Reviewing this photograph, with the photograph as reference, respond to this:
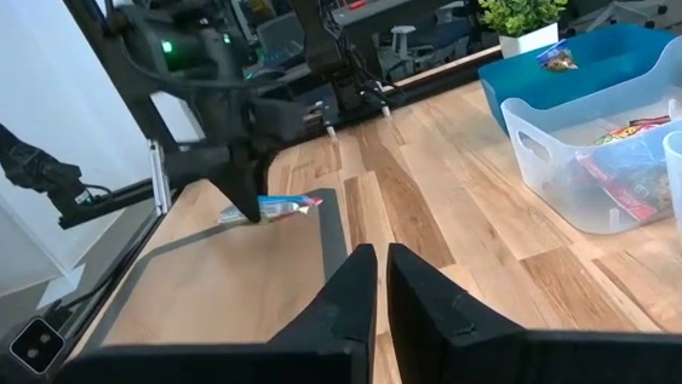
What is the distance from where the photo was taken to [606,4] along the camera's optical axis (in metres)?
3.278

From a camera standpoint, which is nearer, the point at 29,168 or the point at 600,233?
the point at 600,233

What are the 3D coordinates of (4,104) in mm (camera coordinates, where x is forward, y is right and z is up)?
(2292, -1985, 514)

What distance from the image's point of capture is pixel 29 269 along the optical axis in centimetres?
240.3

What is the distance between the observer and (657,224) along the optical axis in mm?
288

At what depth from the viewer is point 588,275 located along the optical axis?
0.888 feet

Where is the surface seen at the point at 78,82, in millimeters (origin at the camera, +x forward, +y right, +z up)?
(2640, -1782, 740)

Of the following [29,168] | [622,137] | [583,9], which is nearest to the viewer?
[622,137]

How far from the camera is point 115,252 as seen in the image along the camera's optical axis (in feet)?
1.941

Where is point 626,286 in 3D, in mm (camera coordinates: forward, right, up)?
(252, 186, -61)

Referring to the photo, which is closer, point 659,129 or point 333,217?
point 659,129

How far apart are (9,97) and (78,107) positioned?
37.5cm

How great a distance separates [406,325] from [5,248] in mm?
3039

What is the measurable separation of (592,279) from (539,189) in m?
0.116

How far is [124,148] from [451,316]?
327.7cm

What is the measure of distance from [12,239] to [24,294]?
38.8cm

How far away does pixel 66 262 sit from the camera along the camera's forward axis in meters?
2.468

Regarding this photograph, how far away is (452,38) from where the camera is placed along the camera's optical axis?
2810 mm

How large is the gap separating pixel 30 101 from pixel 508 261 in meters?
3.000

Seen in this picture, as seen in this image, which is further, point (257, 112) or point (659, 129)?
point (257, 112)

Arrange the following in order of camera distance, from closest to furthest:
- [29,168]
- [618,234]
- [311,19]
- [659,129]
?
[659,129] → [618,234] → [311,19] → [29,168]

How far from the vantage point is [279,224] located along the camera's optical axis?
0.501 metres

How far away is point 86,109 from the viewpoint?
8.783 ft
